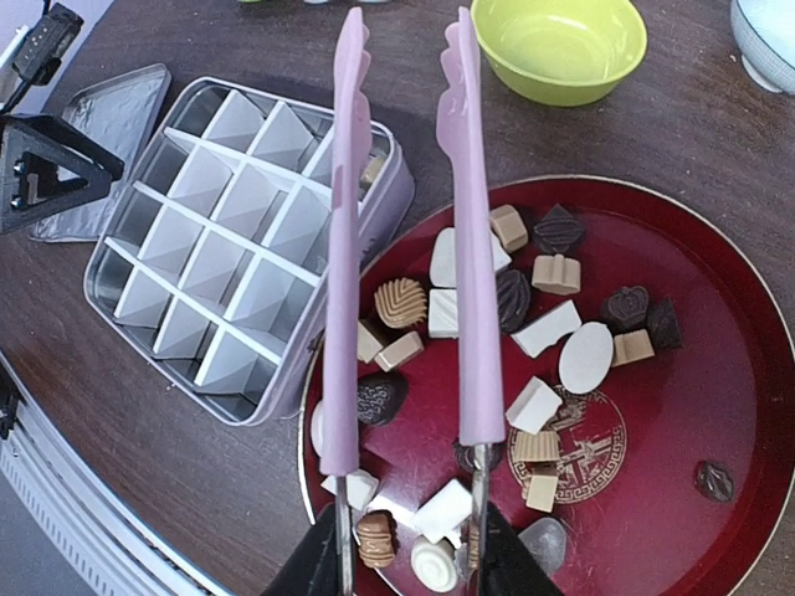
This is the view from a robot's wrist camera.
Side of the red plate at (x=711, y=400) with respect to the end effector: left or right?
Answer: Right
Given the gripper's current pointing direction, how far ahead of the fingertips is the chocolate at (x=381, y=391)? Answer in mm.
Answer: 124 millimetres
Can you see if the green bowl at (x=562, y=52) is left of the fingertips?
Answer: No
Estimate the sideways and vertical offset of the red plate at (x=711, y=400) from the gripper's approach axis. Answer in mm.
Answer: Right: 182 millimetres, down: 52 millimetres
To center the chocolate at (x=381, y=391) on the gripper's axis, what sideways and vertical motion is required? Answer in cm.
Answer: Left: 1.4 centimetres, down: 5.2 centimetres
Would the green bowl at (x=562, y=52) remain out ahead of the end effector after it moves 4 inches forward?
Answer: Yes
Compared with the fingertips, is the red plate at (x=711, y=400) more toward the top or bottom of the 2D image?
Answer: Top
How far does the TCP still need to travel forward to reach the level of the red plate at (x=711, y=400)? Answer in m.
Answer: 0.097 metres
